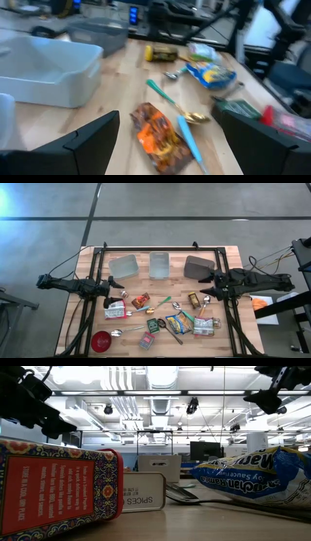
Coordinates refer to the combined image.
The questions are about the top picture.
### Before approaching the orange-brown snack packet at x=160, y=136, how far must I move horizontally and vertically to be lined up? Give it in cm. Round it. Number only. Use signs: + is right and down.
[0, 10]

